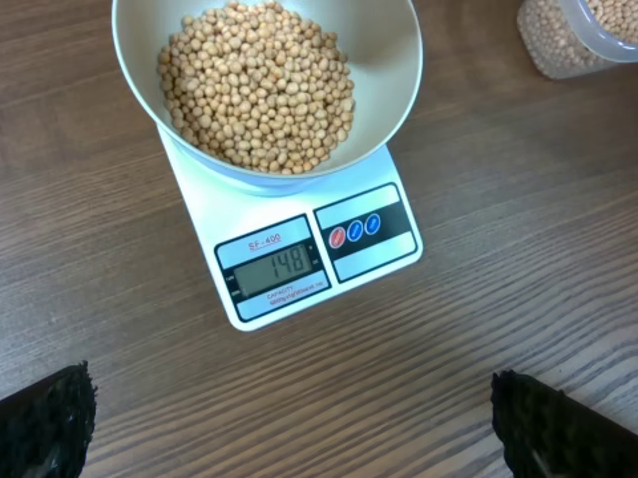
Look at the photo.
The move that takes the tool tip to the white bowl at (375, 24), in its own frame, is 4.6 cm right, 7.5 cm up and 23.9 cm forward.
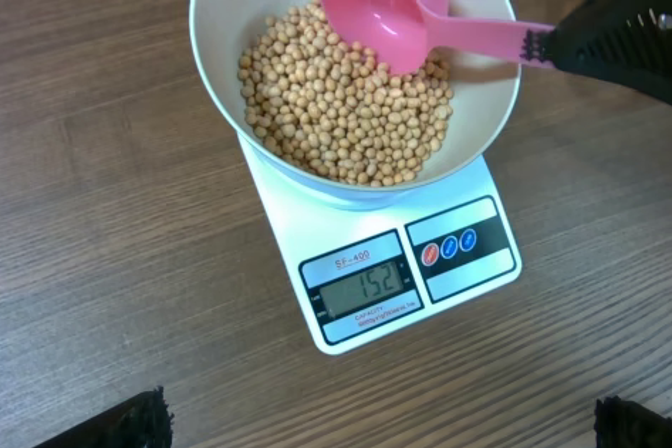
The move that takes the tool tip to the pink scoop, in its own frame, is 0.5 cm right, 7.4 cm up and 22.9 cm forward.
